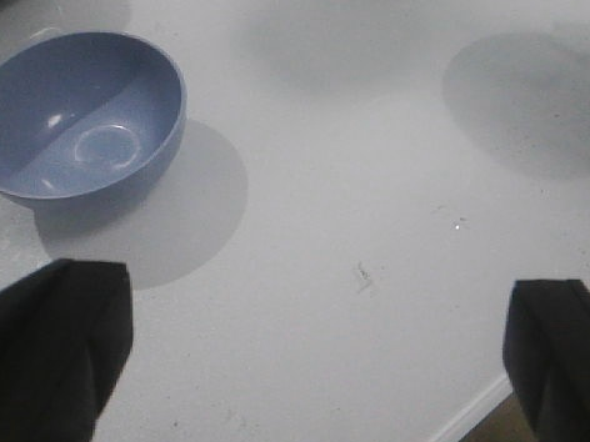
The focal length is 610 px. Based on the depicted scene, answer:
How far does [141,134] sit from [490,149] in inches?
9.60

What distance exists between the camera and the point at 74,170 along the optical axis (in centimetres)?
42.4

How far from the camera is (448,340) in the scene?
0.352 meters

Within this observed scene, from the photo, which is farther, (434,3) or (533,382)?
(434,3)

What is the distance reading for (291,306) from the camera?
36.7cm

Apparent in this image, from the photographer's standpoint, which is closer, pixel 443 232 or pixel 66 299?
pixel 66 299

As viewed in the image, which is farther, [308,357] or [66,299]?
[308,357]

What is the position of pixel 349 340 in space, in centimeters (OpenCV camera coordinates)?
(3.1, 6.8, 35.5)

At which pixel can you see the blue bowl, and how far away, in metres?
(73,120), 0.436 metres

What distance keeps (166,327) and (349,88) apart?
21.5 centimetres

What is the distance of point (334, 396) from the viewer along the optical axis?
34.1 cm

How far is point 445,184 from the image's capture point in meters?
0.404

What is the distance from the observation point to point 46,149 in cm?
42.7

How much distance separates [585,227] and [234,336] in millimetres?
228

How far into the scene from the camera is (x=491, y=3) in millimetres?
491

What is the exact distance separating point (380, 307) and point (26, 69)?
0.908 ft

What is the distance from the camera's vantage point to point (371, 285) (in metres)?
0.371

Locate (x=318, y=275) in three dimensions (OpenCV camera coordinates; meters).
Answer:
(0.014, 0.033, 0.376)
